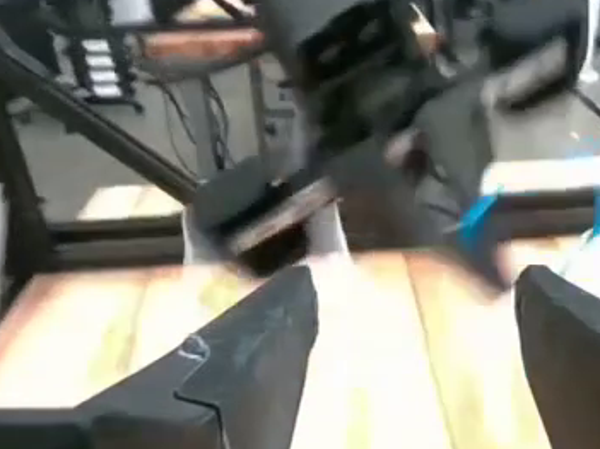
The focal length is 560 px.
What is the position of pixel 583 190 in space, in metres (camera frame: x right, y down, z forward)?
(0.334, -0.040, 0.616)

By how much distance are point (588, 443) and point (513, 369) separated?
376mm

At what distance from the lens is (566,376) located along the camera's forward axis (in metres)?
0.081

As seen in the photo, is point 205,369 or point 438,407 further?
point 438,407

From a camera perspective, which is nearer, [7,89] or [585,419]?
[585,419]

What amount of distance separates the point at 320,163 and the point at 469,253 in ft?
0.227

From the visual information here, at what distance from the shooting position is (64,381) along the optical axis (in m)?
0.468

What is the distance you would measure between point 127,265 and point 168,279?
0.053m

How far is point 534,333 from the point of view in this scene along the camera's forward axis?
0.092 m

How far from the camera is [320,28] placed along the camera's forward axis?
19.2cm

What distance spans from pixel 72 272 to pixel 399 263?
334 millimetres

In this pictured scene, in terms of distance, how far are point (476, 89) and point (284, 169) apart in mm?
85

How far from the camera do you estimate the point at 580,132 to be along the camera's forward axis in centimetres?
284.2

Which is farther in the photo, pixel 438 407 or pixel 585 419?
pixel 438 407

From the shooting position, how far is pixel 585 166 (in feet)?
2.314

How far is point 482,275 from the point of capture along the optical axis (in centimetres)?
19.1

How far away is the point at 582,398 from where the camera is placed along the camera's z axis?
0.077 metres

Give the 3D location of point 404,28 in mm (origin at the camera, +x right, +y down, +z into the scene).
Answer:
(42, -79, 217)

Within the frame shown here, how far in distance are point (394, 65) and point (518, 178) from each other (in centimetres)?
52.9

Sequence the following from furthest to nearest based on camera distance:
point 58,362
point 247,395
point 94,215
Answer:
point 94,215, point 58,362, point 247,395

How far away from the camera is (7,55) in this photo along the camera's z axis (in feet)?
1.609

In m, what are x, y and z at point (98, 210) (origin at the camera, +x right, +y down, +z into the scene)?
(-0.242, -0.018, 0.714)

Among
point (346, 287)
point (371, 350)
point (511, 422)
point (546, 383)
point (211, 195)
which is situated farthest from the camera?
point (346, 287)
